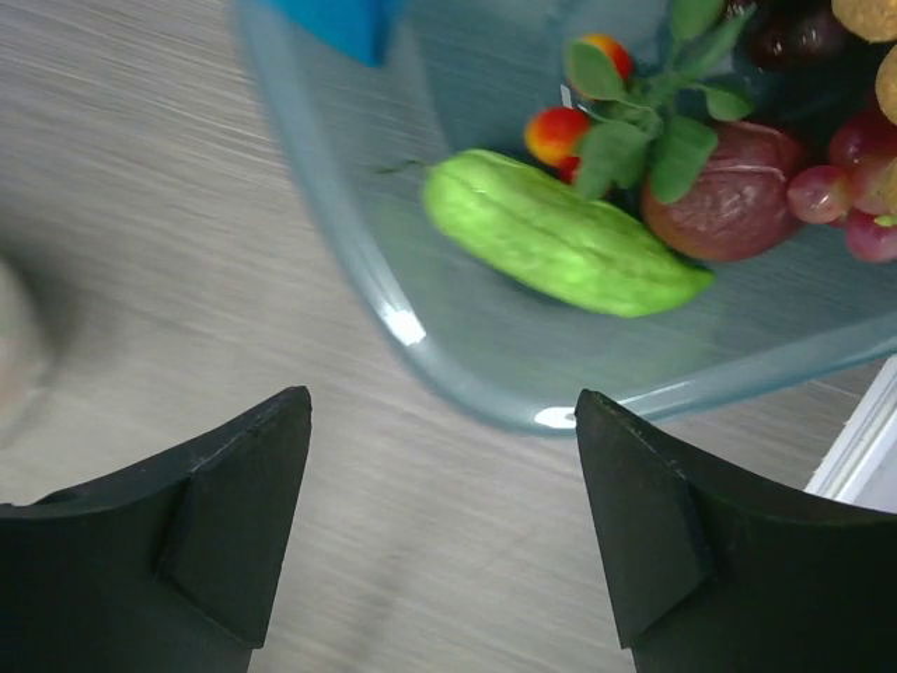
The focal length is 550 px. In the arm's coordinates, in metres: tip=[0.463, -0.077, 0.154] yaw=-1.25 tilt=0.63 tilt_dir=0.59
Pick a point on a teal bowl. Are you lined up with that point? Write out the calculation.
Teal bowl: at (463, 379)
Going straight down, the gripper lands at: (497, 299)
Offset right in the picture ≈ -0.018 m
Offset up in the picture ≈ -0.046 m
Picture right, in the arm's axes = (cos(yaw), sin(yaw)) = (cos(-1.25), sin(-1.25)) = (0.315, -0.949)
Picture up, in the arm's axes = (-sin(yaw), cos(yaw)) = (0.949, 0.315)
Move = offset right × picture right + offset up × picture up = -0.018 × (0.315, -0.949) + (-0.046) × (0.949, 0.315) = (-0.049, 0.003) m
New position = tip + move = (0.463, -0.077) + (-0.049, 0.003) = (0.414, -0.074) m
Distance to move = √((-0.049)² + 0.003²) = 0.049 m
Lined up (within 0.02 m)? 0.049 ≥ 0.02, so no
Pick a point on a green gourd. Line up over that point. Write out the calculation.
Green gourd: at (561, 239)
Going straight down, the gripper lands at: (497, 299)
Offset right in the picture ≈ 0.030 m
Offset up in the picture ≈ 0.036 m
Picture right, in the arm's axes = (cos(yaw), sin(yaw)) = (cos(-1.25), sin(-1.25)) = (0.315, -0.949)
Picture up, in the arm's axes = (-sin(yaw), cos(yaw)) = (0.949, 0.315)
Move = offset right × picture right + offset up × picture up = 0.030 × (0.315, -0.949) + 0.036 × (0.949, 0.315) = (0.044, -0.017) m
New position = tip + move = (0.463, -0.077) + (0.044, -0.017) = (0.507, -0.094) m
Distance to move = √(0.044² + (-0.017)²) = 0.047 m
Already lined up (within 0.02 m)? 0.047 ≥ 0.02, so no
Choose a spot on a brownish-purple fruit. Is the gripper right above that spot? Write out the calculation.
Brownish-purple fruit: at (736, 211)
Going straight down, the gripper lands at: (497, 299)
Offset right in the picture ≈ 0.092 m
Offset up in the picture ≈ 0.049 m
Picture right, in the arm's axes = (cos(yaw), sin(yaw)) = (cos(-1.25), sin(-1.25)) = (0.315, -0.949)
Picture up, in the arm's axes = (-sin(yaw), cos(yaw)) = (0.949, 0.315)
Move = offset right × picture right + offset up × picture up = 0.092 × (0.315, -0.949) + 0.049 × (0.949, 0.315) = (0.075, -0.072) m
New position = tip + move = (0.463, -0.077) + (0.075, -0.072) = (0.538, -0.149) m
Distance to move = √(0.075² + (-0.072)²) = 0.104 m
Lined up (within 0.02 m)? 0.104 ≥ 0.02, so no
